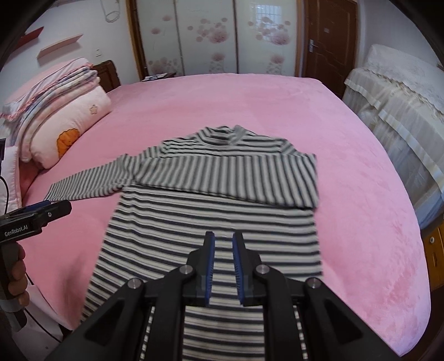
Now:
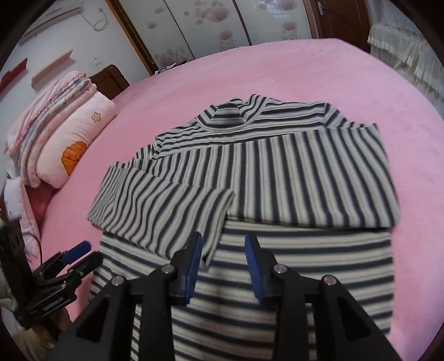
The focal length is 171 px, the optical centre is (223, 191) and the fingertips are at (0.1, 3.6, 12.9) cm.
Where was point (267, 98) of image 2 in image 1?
[247, 130]
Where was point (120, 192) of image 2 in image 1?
[131, 177]
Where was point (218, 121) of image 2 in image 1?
[212, 140]
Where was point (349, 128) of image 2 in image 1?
[296, 156]
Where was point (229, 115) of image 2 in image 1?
[221, 138]
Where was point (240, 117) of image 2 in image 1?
[227, 140]
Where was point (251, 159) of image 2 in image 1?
[232, 167]
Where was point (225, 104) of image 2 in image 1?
[218, 129]
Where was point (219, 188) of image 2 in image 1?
[212, 182]
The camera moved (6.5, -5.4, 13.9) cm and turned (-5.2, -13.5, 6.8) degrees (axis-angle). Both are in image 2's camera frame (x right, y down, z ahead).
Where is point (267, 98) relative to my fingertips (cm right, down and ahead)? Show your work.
In image 1: (247, 130)
Lens distortion: too large to triangulate
Depth ≈ 27.3 cm
Right of the camera ≈ 8.2 cm
Down from the camera ≈ -17.3 cm
Offset = (right, down, depth) - fingertips = (8.2, -17.3, 27.3) - (0.1, 3.6, 12.9) = (8.1, -20.9, 14.4) cm
Would closing now pinch that exact spot? no
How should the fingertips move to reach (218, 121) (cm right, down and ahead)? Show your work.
In image 1: (212, 140)
Lens distortion: small
Corrected for the turn = (212, 140) rotated by (5.2, 13.5, -6.8) degrees = (246, 121)
Disparity in x = 246 - 218 = 28 px
Pixels from centre = 246 - 223 = 23 px
Depth = (focal length * move right - pixels from centre * move ahead) / disparity = (171 * 6.5 - 23 * 13.9) / 28 = (1111.5 - 319.7) / 28 = 791.8 / 28 = 28.3 cm
Right of the camera ≈ -0.8 cm
Down from the camera ≈ -12.3 cm
Offset = (right, down, depth) - fingertips = (-0.8, -12.3, 28.3) - (0.1, 3.6, 12.9) = (-0.9, -15.9, 15.4) cm
Would closing now pinch that exact spot? no
